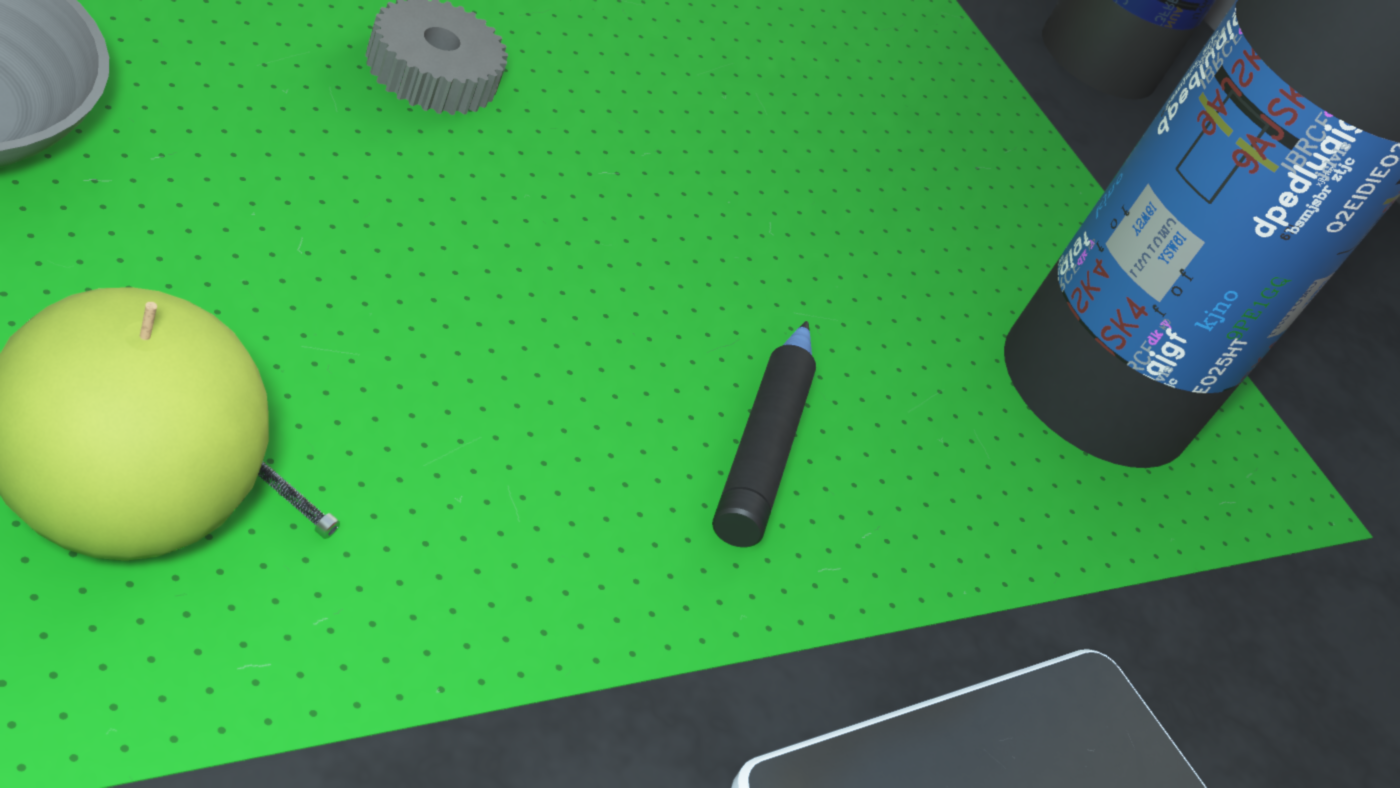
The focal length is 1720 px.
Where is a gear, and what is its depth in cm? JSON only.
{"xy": [436, 55], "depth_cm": 59.3}
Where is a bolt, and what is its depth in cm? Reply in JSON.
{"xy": [300, 502], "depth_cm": 45.4}
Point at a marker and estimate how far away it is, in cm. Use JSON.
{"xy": [766, 443], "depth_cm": 51.8}
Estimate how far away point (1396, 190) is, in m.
0.523
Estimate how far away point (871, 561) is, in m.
0.523
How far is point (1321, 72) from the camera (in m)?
0.494
